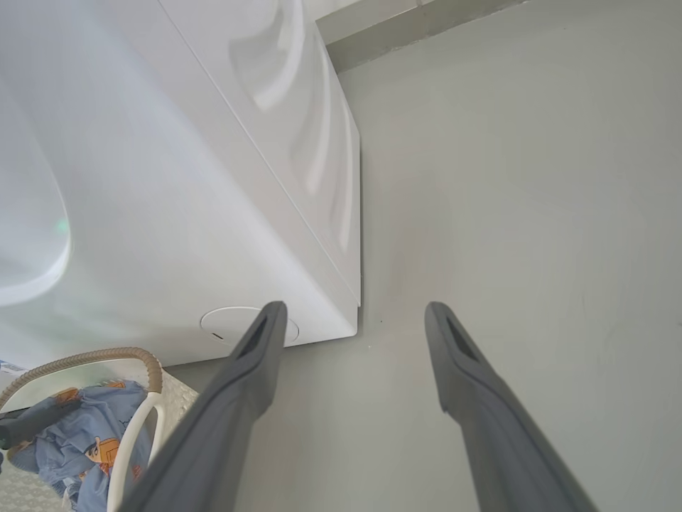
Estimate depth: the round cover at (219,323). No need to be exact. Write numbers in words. Fifteen inches
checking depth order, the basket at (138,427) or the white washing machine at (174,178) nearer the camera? The white washing machine
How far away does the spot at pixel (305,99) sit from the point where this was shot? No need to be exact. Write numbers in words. Fifteen inches
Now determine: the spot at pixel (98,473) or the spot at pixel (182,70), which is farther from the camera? The spot at pixel (98,473)
